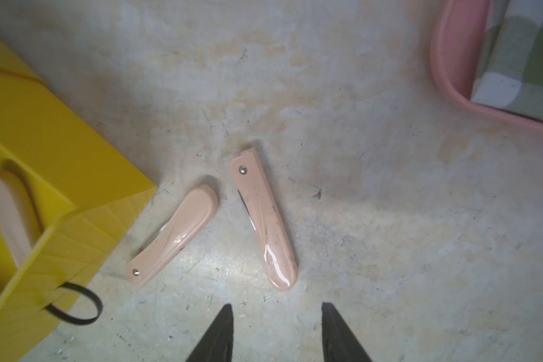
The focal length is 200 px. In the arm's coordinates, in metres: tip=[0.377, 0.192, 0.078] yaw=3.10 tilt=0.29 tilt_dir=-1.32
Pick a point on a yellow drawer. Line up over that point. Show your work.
Yellow drawer: at (72, 163)
Where the gripper would land: (287, 250)
Gap right in the image ≈ -0.119 m
Gap up in the image ≈ 0.059 m
Image right, in the arm's axes = (cos(yaw), sin(yaw)) = (cos(3.10), sin(3.10)) = (-0.999, 0.042)
Image up, in the arm's axes = (-sin(yaw), cos(yaw)) = (-0.042, -0.999)
Move = gap right · image right + gap up · image up = -0.119 · (-0.999, 0.042) + 0.059 · (-0.042, -0.999) = (0.116, -0.064) m
New position = tip + move = (0.377, 0.192) + (0.116, -0.064) = (0.493, 0.128) m
Length of the move = √(0.116² + (-0.064)²) = 0.132 m
Lined up before the move (within 0.02 m)? 0.132 ≥ 0.02, so no
